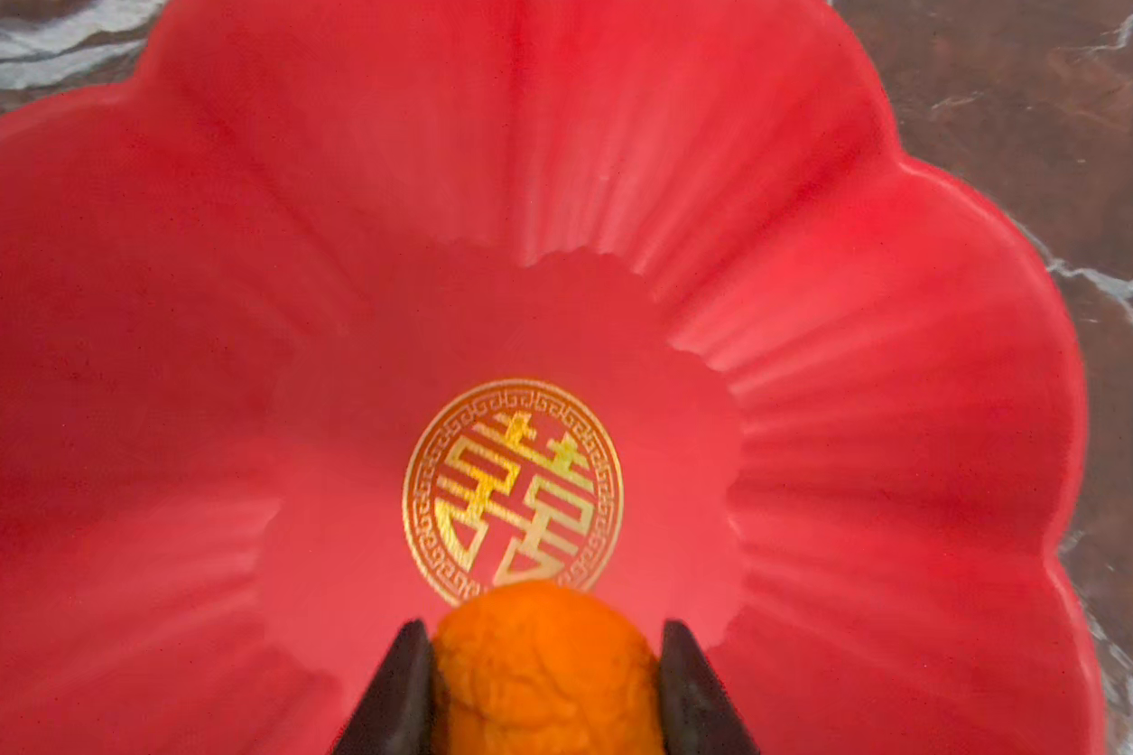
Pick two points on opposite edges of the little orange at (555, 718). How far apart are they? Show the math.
Physical span ≈ 2.8 cm
Edges: (436, 718), (658, 718)
Apparent span = 658 − 436 = 222 px
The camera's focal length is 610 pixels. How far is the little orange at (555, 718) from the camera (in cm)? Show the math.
Distance = focal length × physical span ÷ apparent span = 610 × 2.8 ÷ 222 = 7.7 cm
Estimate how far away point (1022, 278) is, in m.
0.138
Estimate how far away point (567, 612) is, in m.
0.081
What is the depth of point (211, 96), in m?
0.126
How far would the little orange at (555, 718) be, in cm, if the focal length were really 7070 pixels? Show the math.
Distance = focal length × physical span ÷ apparent span = 7070 × 2.8 ÷ 222 = 89.2 cm
